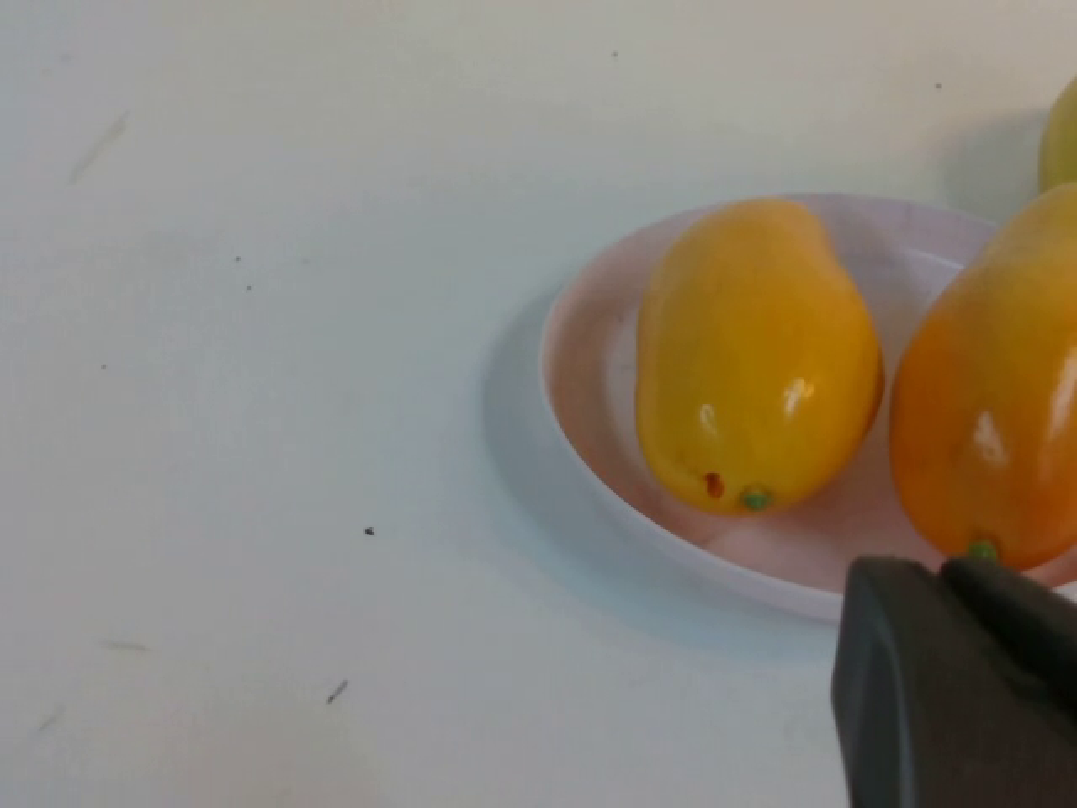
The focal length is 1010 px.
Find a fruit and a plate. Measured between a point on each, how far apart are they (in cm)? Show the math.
Fruit: at (758, 345), depth ≈ 24.6 cm
Plate: at (786, 559), depth ≈ 27.0 cm
Gap across the image ≈ 5.7 cm
Depth gap = 27.0 - 24.6 = 2.4 cm
Straight-line distance = sqrt(gap across the image^2 + depth gap^2) = sqrt(5.7^2 + 2.4^2) = 6.2 cm
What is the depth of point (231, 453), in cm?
31.5
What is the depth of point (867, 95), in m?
0.474
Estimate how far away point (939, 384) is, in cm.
24.2
